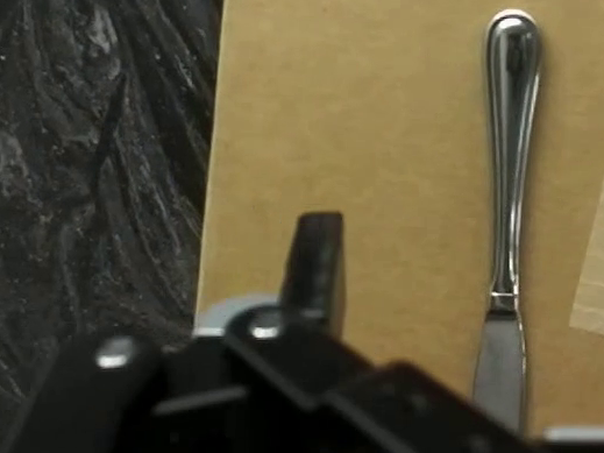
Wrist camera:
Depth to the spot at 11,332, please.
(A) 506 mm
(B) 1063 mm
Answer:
A
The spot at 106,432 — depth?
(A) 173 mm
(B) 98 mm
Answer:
B
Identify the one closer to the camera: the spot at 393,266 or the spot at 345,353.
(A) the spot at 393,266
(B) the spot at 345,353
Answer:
B
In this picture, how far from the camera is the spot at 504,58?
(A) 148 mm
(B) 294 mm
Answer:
B
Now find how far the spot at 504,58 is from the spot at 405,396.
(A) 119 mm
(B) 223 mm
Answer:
B
